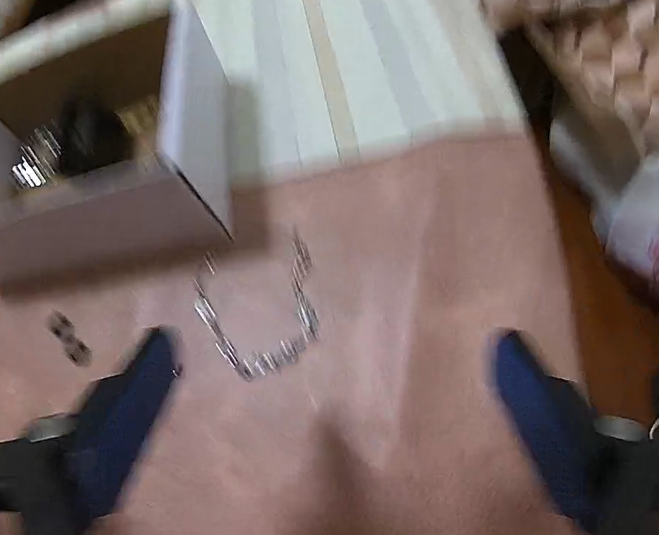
the patterned bag at (619, 27)/the open white cardboard box at (78, 219) farther from lens:
patterned bag
measured distance the pink cloth at (338, 448) to the point at (455, 358) (centimetres):
6.5
farther target (the pink cloth at (338, 448), the point at (124, 405)):
pink cloth at (338, 448)
the point at (603, 435) distance from lens (centimetres):
7.0
nearer item, the point at (214, 344) vs the point at (376, 527):
point at (376, 527)
